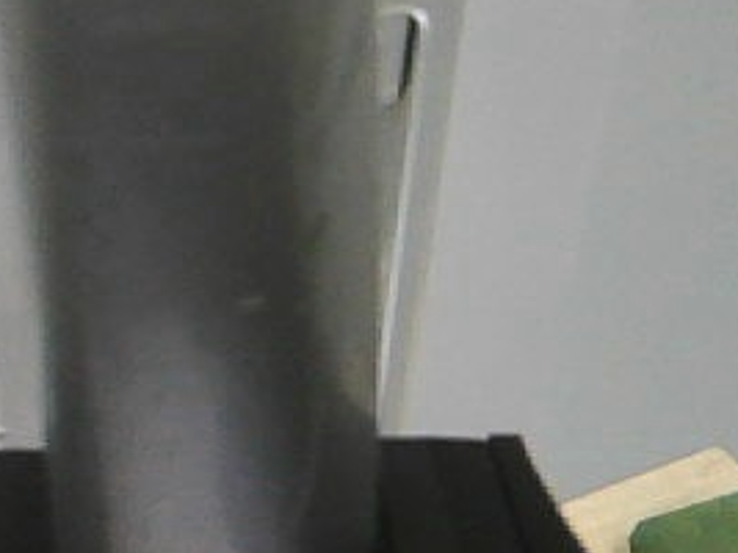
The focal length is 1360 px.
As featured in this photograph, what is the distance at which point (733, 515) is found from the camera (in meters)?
1.362

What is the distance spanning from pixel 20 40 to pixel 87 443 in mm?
28

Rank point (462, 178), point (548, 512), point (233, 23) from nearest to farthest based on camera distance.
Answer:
point (233, 23) → point (548, 512) → point (462, 178)

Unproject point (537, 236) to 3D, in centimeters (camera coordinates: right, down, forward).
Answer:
(3.1, -0.8, 26.3)

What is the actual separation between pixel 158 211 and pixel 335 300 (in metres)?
0.015

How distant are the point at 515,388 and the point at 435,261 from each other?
41mm

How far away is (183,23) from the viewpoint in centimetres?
7.7

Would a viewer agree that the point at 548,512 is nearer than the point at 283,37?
No

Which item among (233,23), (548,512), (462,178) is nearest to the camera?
(233,23)

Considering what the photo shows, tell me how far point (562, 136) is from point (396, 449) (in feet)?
0.498

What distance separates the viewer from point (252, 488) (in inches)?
3.63

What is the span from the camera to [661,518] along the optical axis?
1368mm

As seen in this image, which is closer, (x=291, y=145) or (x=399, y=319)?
(x=291, y=145)

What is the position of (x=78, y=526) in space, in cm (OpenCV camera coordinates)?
(-2.0, 1.7, 9.3)

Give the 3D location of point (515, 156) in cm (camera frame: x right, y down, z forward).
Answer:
(2.6, -2.2, 25.0)

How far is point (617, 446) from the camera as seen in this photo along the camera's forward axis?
1.486 metres

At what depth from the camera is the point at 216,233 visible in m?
0.084

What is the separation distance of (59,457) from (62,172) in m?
0.022

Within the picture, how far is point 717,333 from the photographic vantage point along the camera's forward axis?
1642 mm

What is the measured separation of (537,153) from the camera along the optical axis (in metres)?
0.252

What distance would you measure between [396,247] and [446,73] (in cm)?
3.4

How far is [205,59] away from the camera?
0.258 ft

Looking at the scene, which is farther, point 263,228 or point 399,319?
point 399,319
